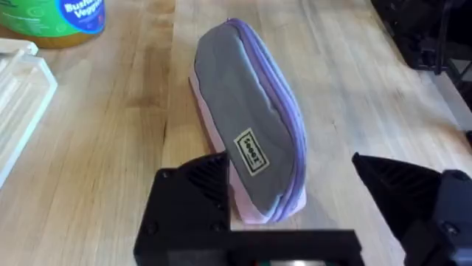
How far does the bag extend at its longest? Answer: That's around 17.5cm.
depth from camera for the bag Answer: It's about 22.8cm away.
